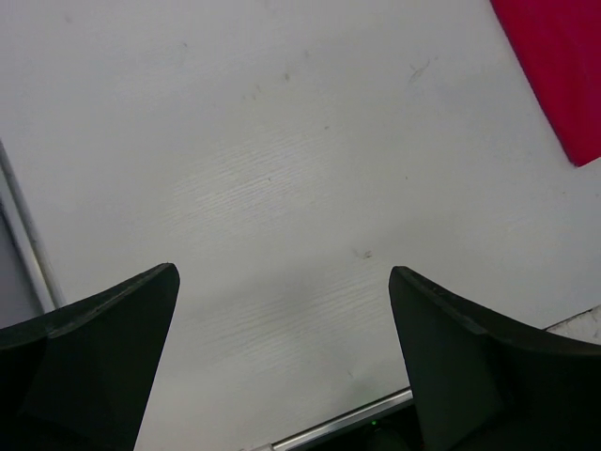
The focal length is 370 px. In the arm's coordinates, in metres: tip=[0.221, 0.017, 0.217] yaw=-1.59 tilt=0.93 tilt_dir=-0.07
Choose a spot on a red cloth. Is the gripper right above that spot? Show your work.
Red cloth: pixel (554, 35)
Spot straight below the gripper: (278, 258)
Gap right in the image ≈ 0.271 m
Gap up in the image ≈ 0.221 m
Image right, in the arm's axes = (cos(yaw), sin(yaw)) = (cos(-1.59), sin(-1.59)) = (-0.019, -1.000)
Image up, in the arm's axes = (-sin(yaw), cos(yaw)) = (1.000, -0.019)
Move = gap right × image right + gap up × image up = 0.271 × (-0.019, -1.000) + 0.221 × (1.000, -0.019) = (0.216, -0.275) m
Target = tip + move = (0.221, 0.017) + (0.216, -0.275) = (0.437, -0.258) m
Length of the move = √(0.216² + (-0.275)²) = 0.350 m
Lined up (within 0.02 m)? 0.350 ≥ 0.02, so no
